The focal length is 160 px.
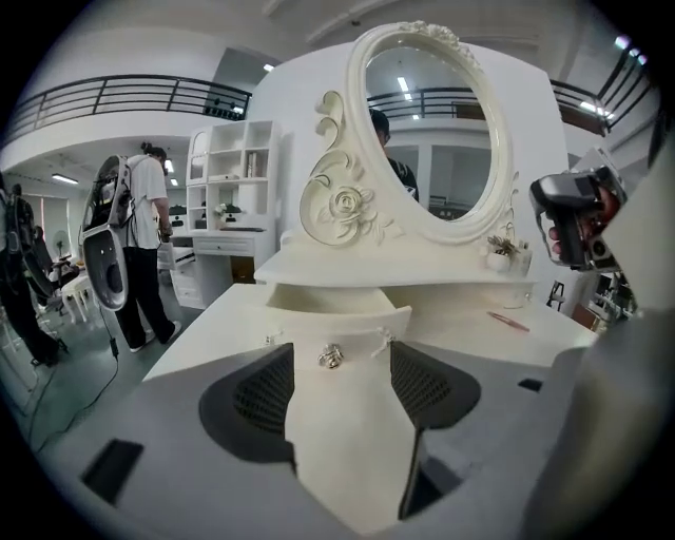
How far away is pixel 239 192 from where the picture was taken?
1.590 m

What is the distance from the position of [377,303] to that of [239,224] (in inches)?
77.37

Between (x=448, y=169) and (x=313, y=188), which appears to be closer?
(x=313, y=188)

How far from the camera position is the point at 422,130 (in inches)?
80.02

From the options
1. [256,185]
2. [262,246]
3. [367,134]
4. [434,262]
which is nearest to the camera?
[367,134]

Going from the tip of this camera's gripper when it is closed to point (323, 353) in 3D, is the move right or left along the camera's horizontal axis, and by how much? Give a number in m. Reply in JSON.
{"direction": "left", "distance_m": 0.025}

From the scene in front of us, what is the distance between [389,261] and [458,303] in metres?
0.193

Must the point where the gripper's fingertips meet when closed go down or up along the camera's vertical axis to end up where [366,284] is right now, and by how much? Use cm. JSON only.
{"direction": "up", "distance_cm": 3.2}

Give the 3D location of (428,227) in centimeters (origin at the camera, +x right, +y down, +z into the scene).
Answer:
(19.5, -8.8, 31.8)

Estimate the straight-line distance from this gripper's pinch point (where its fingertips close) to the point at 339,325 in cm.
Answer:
3.3

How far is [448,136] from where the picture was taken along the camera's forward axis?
1.928 metres

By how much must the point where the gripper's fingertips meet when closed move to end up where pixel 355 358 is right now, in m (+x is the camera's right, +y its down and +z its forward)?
(0.009, 0.043, 0.044)

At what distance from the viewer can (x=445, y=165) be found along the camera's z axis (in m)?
2.181

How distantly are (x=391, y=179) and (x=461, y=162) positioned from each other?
3.170 m

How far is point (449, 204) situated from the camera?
8.035 feet

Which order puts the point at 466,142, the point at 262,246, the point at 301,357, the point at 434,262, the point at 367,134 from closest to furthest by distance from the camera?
the point at 301,357 < the point at 367,134 < the point at 434,262 < the point at 262,246 < the point at 466,142

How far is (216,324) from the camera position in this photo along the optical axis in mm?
202

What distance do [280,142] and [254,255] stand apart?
1.296 meters

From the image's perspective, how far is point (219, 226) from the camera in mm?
1536

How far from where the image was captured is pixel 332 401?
4.98 inches

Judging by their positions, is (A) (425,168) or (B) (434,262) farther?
(A) (425,168)

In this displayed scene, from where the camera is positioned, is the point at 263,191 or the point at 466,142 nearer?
the point at 263,191

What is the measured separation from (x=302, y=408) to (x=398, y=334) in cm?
12.3

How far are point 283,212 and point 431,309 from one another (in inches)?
68.39

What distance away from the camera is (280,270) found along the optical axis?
0.195 meters

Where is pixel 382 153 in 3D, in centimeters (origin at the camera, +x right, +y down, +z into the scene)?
(7.9, -21.3, 25.5)

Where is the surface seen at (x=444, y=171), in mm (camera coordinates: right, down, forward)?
(1825, -1676, 2235)
